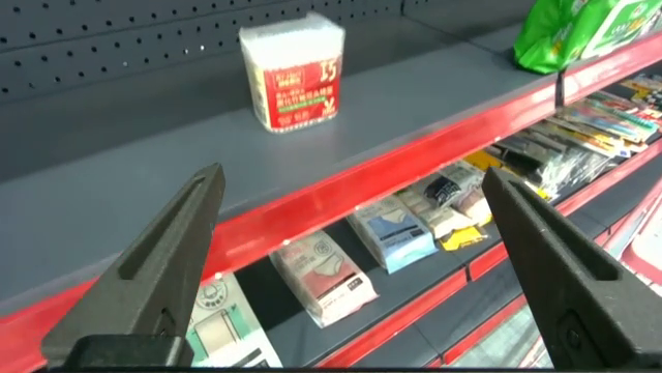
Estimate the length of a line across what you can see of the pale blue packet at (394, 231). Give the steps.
Actual size ~ 12.7 cm
Edges: (369, 250), (416, 217)
Apparent size = sqrt((416 - 369)**2 + (250 - 217)**2) = 57 px
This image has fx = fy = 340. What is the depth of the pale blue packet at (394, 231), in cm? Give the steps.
Distance from the camera = focal length * actual size / apparent size = 340 * 12.7 / 57 = 75.8 cm
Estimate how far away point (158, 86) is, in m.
0.442
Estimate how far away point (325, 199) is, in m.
0.311
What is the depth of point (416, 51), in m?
0.501
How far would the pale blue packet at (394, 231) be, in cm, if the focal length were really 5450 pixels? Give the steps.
Distance from the camera = focal length * actual size / apparent size = 5450 * 12.7 / 57 = 1214.3 cm
